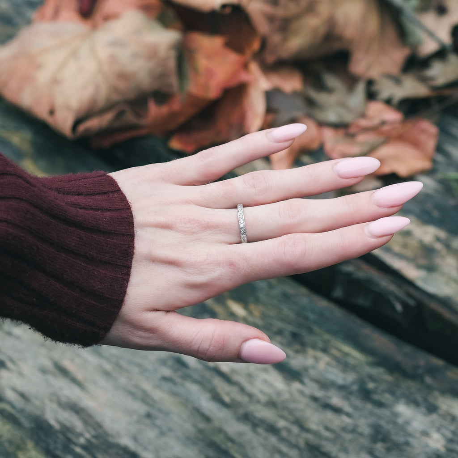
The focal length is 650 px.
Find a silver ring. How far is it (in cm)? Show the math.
Position in the image: (242, 223)
Edge pixels: (239, 203), (244, 243)
Span in pixels = √((244 - 239)² + (243 - 203)²) = 40 px
Actual span ≈ 1.8 cm
Depth = focal length × actual span / span in pixels = 650 × 1.8 / 40 = 29.2 cm
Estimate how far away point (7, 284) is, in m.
0.263
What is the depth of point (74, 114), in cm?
33.4
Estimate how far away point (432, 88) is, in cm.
37.7
